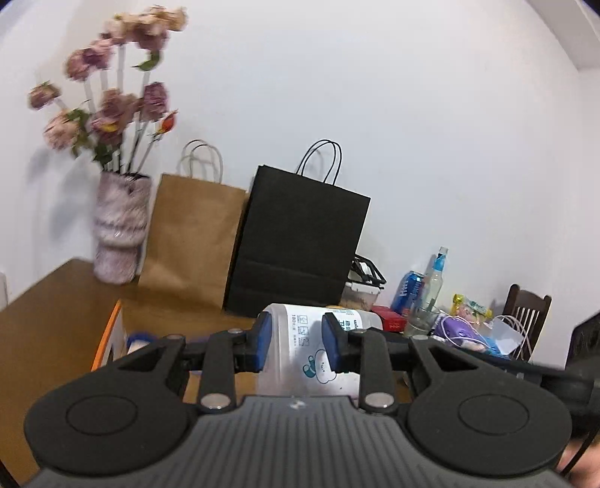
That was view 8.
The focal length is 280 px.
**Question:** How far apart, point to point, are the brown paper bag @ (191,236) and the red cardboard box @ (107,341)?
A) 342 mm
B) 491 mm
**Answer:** A

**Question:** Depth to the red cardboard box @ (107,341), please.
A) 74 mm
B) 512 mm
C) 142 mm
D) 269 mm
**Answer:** D

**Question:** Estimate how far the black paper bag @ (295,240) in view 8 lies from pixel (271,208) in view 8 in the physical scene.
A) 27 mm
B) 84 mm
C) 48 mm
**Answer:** B

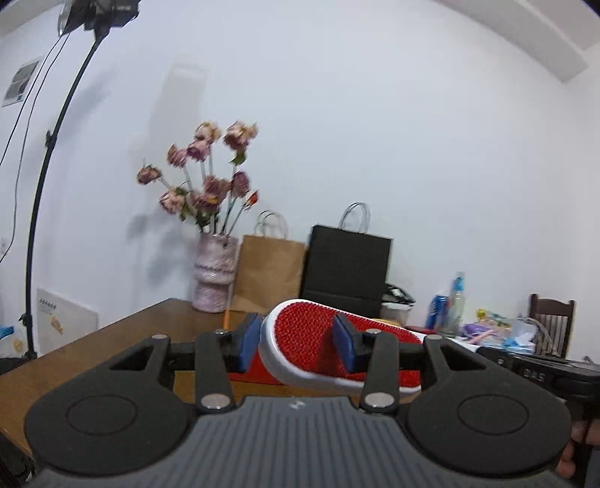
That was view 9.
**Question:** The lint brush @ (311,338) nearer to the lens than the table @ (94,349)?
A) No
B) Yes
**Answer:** B

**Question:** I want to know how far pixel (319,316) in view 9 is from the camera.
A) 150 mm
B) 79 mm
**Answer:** A

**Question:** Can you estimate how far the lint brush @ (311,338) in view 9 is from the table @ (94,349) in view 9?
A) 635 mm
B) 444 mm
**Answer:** B

